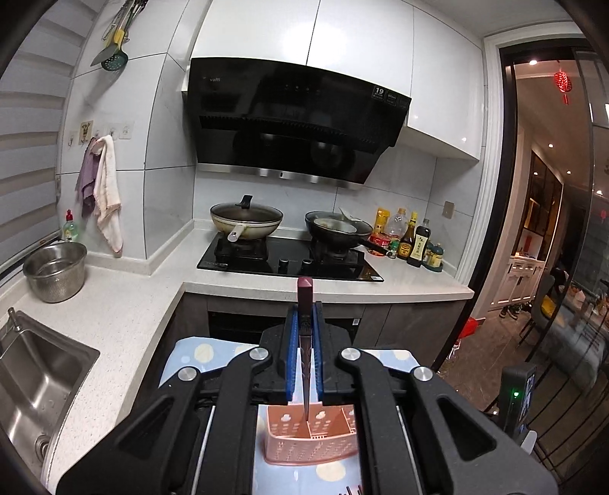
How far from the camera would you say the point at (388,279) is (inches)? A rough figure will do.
39 inches.
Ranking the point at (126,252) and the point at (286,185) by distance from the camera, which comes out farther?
The point at (286,185).
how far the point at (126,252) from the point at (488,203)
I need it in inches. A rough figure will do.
63 inches.
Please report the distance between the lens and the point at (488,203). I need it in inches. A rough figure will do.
36 inches.
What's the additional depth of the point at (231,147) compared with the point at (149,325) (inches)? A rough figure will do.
21 inches.
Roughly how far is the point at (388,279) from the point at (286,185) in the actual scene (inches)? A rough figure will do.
28 inches.
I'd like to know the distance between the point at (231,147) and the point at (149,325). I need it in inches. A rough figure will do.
34 inches.
